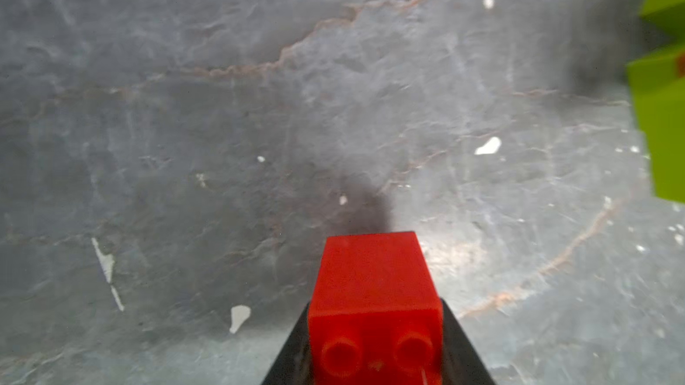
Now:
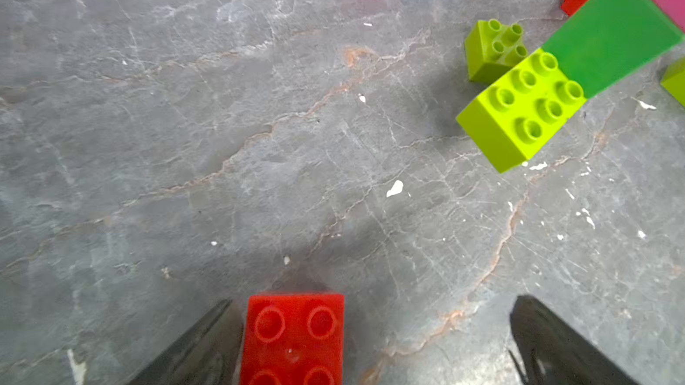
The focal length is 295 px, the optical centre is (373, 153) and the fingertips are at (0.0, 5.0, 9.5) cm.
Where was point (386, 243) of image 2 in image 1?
[457, 209]
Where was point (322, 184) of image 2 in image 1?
[404, 117]
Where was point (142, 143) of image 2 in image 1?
out of view
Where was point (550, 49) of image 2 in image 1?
out of view
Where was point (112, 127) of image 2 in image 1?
out of view
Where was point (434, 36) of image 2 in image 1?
out of view
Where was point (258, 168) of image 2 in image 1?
[328, 71]
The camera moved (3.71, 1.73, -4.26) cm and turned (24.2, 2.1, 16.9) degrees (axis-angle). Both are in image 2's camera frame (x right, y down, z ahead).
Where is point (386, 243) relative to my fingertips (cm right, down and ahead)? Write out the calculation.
In image 1: (457, 209)
Lens distortion: small
Without the rotation = (457, 209) rotated by (-24.2, -2.1, -16.9) degrees = (494, 322)
Shift in x = 494 - 386 = 108 px
Pixels from centre = 494 - 373 = 121 px
Depth = (focal length * move right - pixels from centre * move ahead) / shift = (295 * 3.71 - 121 * (-4.26)) / 108 = (1094.45 - (-515.46)) / 108 = 1609.91 / 108 = 14.9 cm
Right of the camera ≈ 0.6 cm
Down from the camera ≈ 4.2 cm
Offset = (right, down, depth) - fingertips = (0.6, 4.2, 14.9) - (0.0, 5.0, 9.5) = (0.6, -0.8, 5.4) cm
Between the fingers? no
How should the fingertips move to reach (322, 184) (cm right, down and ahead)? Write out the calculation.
In image 1: (404, 117)
Lens distortion: small
Without the rotation = (404, 117) rotated by (-24.2, -2.1, -16.9) degrees = (401, 236)
Shift in x = 401 - 322 = 79 px
Pixels from centre = 401 - 373 = 28 px
Depth = (focal length * move right - pixels from centre * move ahead) / shift = (295 * 3.71 - 28 * (-4.26)) / 79 = (1094.45 - (-119.28)) / 79 = 1213.73 / 79 = 15.4 cm
Right of the camera = (x - centre x) * depth / focal length = (322 - 373) * 15.4 / 295 = -2.7 cm
Down from the camera = (y - centre y) * depth / focal length = (184 - 153) * 15.4 / 295 = 1.6 cm
Offset = (right, down, depth) - fingertips = (-2.7, 1.6, 15.4) - (0.0, 5.0, 9.5) = (-2.7, -3.4, 5.9) cm
Between the fingers? no
